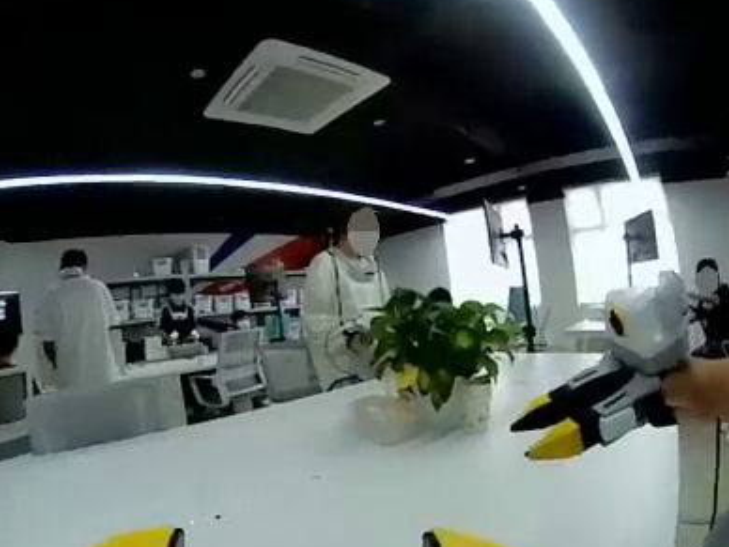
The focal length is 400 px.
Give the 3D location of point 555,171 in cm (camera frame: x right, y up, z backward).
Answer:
(285.6, 161.0, -533.9)

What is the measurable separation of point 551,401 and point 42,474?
3.257ft

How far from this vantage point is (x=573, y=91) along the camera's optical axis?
10.101 ft

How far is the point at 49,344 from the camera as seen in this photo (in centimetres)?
188.4

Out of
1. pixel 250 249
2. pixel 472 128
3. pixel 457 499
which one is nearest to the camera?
pixel 457 499

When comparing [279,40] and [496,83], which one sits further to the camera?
[496,83]

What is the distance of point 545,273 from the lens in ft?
17.885

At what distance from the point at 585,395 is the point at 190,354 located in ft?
13.847

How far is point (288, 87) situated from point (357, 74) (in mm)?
471

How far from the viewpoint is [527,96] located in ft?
10.598

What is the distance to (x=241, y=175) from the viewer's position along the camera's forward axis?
4.449m

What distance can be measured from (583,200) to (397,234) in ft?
10.495

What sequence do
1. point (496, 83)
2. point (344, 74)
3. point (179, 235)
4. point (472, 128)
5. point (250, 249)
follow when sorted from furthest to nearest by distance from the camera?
point (250, 249)
point (179, 235)
point (472, 128)
point (496, 83)
point (344, 74)

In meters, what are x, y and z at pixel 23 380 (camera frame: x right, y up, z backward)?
(-1.682, -0.452, -1.379)

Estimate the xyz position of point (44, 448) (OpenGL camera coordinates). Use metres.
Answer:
(-0.894, -0.453, -0.762)

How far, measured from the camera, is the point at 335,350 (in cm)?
174.1

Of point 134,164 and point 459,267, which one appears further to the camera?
point 459,267

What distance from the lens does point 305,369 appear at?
10.336 ft

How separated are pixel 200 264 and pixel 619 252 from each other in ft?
20.456

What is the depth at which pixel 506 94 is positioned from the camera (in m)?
3.215

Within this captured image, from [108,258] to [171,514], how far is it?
5.635 m

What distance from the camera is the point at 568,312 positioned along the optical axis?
5.163m

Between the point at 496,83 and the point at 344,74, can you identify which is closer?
the point at 344,74
